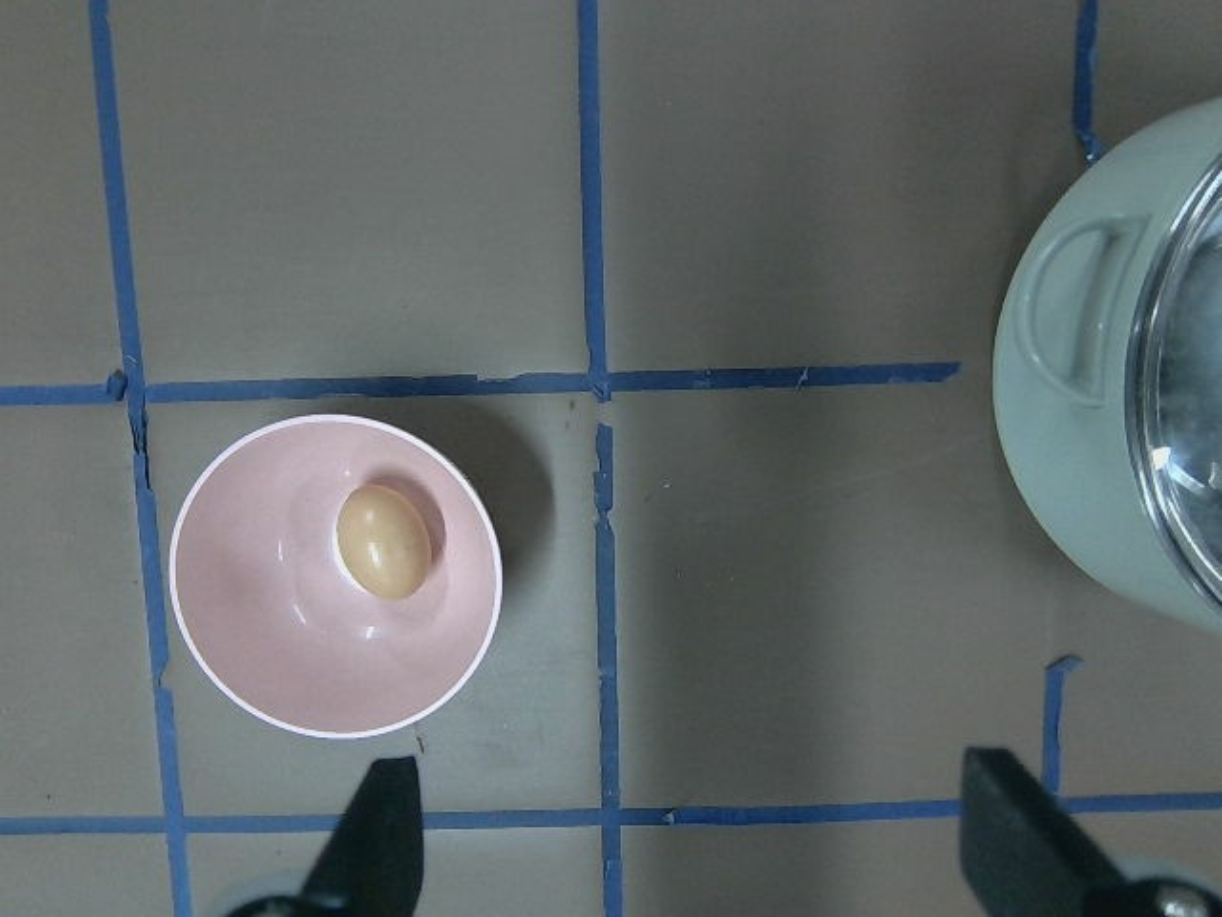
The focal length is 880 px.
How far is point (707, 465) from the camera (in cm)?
45.8
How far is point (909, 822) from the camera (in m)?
0.483
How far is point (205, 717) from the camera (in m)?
0.478
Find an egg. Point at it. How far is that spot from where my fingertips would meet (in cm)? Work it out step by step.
Where the fingertips would meet: at (684, 778), depth ~ 16.0 cm
Egg: at (379, 526), depth ~ 42.6 cm
Forward = object depth - fingertip depth = 42.6 - 16.0 = 26.6 cm
Right of the fingertips ~ -12.8 cm
Down from the fingertips ~ -2.5 cm
Total distance = sqrt(forward**2 + right**2 + down**2) = sqrt(26.6**2 + (-12.8)**2 + (-2.5)**2) = 29.6 cm
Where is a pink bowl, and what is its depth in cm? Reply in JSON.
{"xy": [329, 660], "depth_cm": 44.8}
